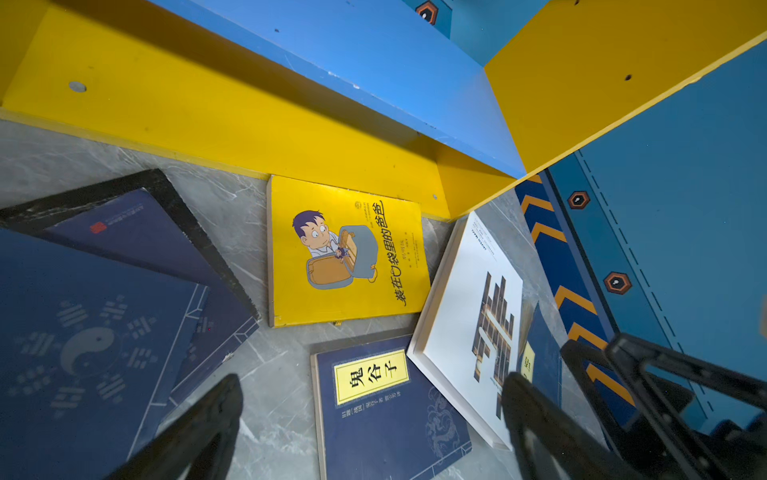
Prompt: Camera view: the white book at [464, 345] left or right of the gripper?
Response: right

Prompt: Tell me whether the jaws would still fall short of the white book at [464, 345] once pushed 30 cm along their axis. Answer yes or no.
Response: no

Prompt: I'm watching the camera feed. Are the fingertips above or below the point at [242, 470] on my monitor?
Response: above

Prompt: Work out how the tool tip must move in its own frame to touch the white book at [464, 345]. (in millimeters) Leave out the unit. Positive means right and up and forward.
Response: 114, -171, 174

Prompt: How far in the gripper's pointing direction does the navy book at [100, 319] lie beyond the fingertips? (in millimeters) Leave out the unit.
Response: 62

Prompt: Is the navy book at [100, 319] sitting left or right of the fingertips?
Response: left

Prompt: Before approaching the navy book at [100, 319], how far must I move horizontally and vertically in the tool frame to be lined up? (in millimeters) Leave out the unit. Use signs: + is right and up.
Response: -160, -25

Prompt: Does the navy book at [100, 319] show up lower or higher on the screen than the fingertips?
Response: higher

